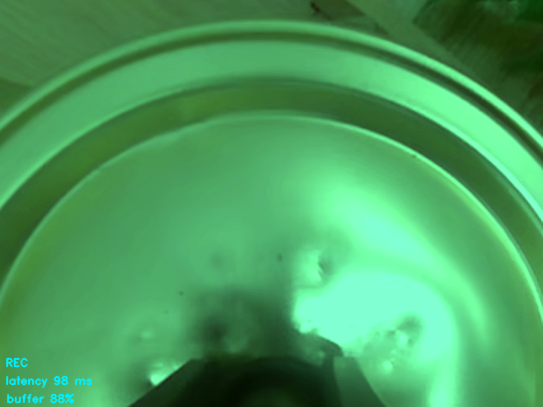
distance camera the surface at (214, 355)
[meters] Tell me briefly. That's 0.138 m.
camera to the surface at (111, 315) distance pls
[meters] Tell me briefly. Around 0.140 m.
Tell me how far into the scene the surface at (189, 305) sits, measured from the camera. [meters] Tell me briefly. Depth: 0.139 m.
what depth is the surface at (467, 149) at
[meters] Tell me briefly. Roughly 0.131 m.
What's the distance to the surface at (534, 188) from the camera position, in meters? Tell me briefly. About 0.128 m.
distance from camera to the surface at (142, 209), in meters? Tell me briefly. 0.140 m, roughly.
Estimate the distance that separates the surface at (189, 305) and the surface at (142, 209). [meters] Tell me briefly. I'd say 0.025 m.
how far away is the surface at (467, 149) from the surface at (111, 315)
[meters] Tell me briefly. Somewhere around 0.092 m.
